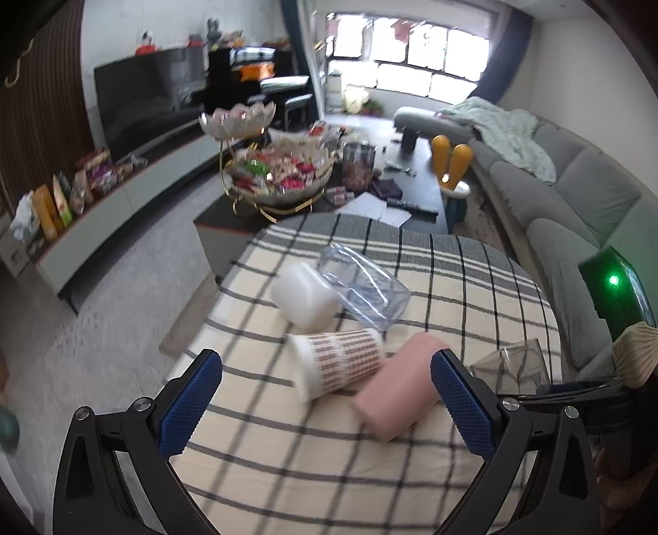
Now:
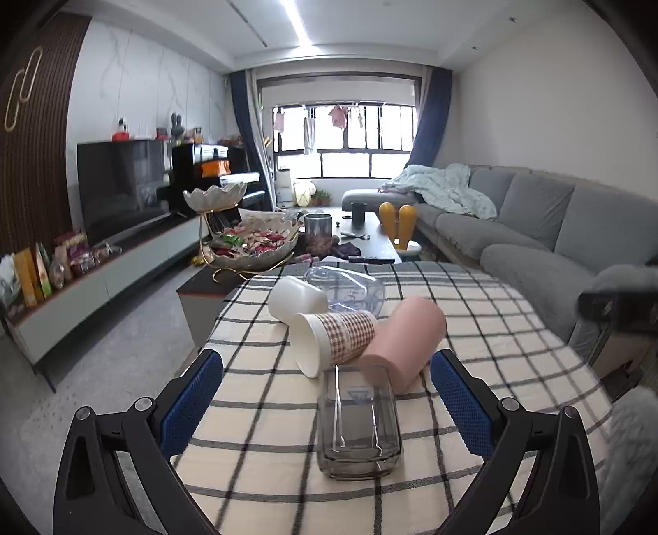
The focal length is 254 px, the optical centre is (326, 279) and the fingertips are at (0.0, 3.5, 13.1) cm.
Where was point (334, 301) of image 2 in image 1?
[351, 285]
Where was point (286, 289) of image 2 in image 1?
[290, 285]
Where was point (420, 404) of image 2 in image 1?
[399, 453]
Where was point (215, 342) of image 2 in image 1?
[215, 326]
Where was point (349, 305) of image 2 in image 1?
[367, 296]
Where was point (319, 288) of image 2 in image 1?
[332, 281]
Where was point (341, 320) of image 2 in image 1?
[340, 346]
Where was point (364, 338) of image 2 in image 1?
[366, 366]
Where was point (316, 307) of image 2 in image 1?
[322, 313]
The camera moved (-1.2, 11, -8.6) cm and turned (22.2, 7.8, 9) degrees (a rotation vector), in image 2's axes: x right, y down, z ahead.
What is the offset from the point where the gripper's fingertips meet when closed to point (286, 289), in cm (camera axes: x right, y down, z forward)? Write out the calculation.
Match in image 1: (290, 285)
Lens distortion: small
With the camera's turn undone = (290, 285) rotated by (-22.2, -7.8, -9) degrees = (258, 401)
Shift in y = 401 - 289 = 112 px
Pixels from centre = 401 - 279 = 122 px
Depth = (focal length * move down - pixels from centre * move ahead) / shift = (254 * 11 - 122 * (-8.6)) / 112 = (2794 - (-1049.2)) / 112 = 3843.2 / 112 = 34.3 cm
Right of the camera = (x - centre x) * depth / focal length = (286 - 326) * 34.3 / 254 = -5.4 cm
Down from the camera = (y - centre y) * depth / focal length = (289 - 279) * 34.3 / 254 = 1.4 cm
From the fingertips = (right, down, depth) - fingertips = (-5.4, 1.4, 34.3) - (0.0, 3.5, 13.1) = (-5.4, -2.1, 21.2) cm
If I closed now, would that point be between the fingertips? no
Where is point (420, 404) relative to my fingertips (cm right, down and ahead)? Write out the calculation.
Match in image 1: (399, 453)
Lens distortion: too large to triangulate
Depth by eye ~ 23.1 cm
Right of the camera ~ 10.0 cm
Down from the camera ~ 13.2 cm
From the fingertips = (right, down, depth) - fingertips = (10.0, 13.2, 23.1) - (0.0, 3.5, 13.1) = (10.0, 9.7, 10.0) cm
If I closed now, would that point be between the fingertips? no
